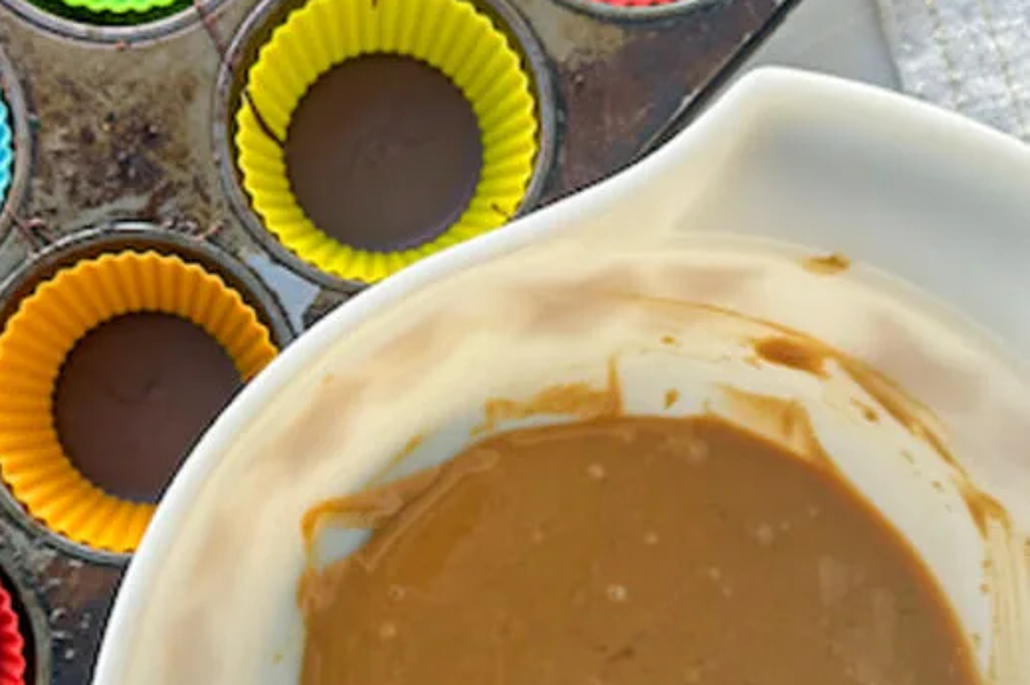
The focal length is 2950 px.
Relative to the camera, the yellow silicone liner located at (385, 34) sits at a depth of 67.1 cm.
